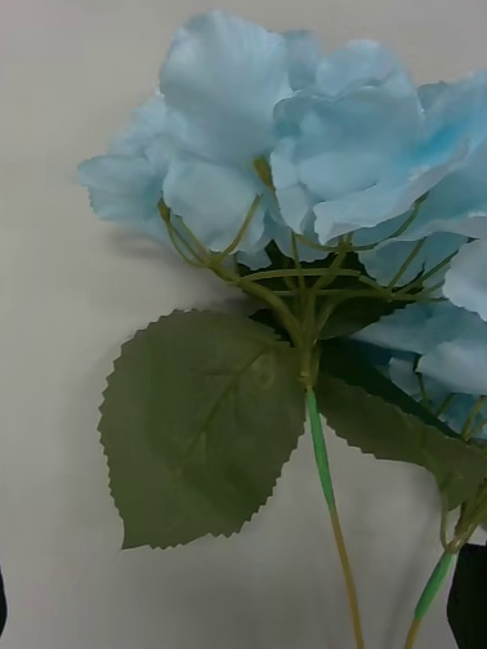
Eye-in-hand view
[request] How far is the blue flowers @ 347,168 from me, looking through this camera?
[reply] Maybe 14.5 cm.
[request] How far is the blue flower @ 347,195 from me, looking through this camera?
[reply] Maybe 14.7 cm.
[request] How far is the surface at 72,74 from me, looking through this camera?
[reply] Maybe 19.8 cm.
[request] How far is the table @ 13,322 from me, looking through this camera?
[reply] Maybe 20.6 cm.
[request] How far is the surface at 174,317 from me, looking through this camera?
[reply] Maybe 20.9 cm.
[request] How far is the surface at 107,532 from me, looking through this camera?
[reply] Maybe 22.1 cm.
